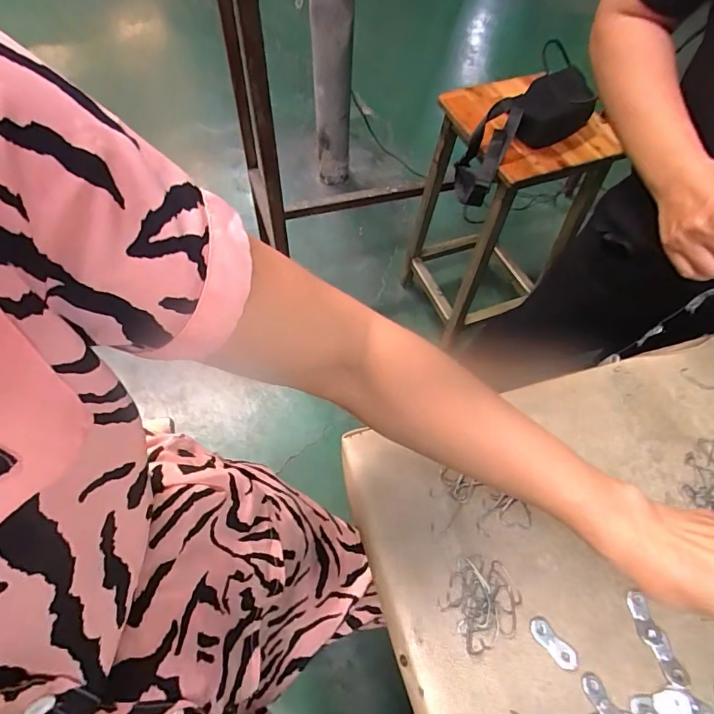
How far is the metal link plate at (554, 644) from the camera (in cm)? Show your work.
Edges: (531, 619), (576, 669)
Actual size ≈ 5.0 cm
Size in the image = √((576 - 531)² + (669 - 619)²) = 67 px
Focal length ≈ 460 px
Depth = focal length × actual size / size in the image = 460 × 5.0 / 67 = 34.3 cm
